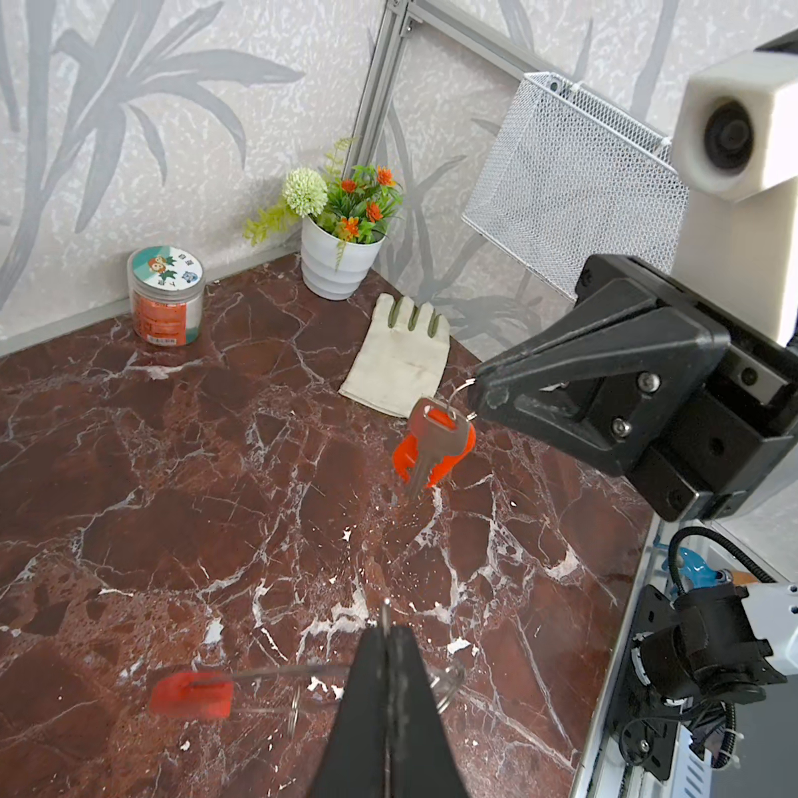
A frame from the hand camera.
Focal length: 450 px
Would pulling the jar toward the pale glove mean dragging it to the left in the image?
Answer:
no
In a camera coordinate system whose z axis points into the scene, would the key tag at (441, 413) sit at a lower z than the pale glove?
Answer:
yes
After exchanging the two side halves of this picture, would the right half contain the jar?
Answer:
yes
